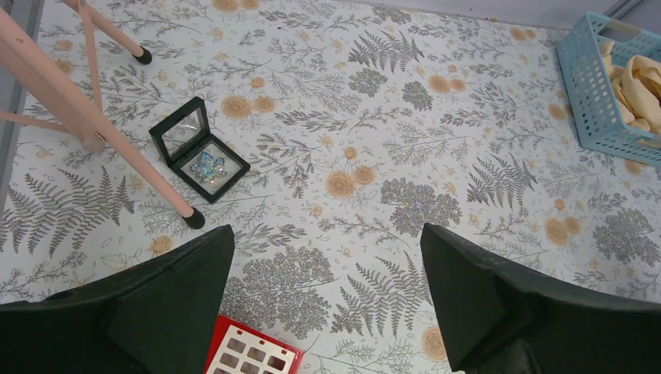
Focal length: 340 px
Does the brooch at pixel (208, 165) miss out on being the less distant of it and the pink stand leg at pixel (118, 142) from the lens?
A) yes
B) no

A) yes

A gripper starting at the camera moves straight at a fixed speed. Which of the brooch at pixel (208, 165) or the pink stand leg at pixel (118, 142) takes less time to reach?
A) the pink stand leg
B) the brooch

A) the pink stand leg

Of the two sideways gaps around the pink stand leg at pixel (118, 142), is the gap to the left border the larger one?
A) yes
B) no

B) no

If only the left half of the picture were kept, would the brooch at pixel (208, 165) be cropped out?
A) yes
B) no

B) no

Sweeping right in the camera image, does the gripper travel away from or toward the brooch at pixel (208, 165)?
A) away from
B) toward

A) away from

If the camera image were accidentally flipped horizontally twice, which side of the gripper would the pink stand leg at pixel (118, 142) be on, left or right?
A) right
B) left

B) left

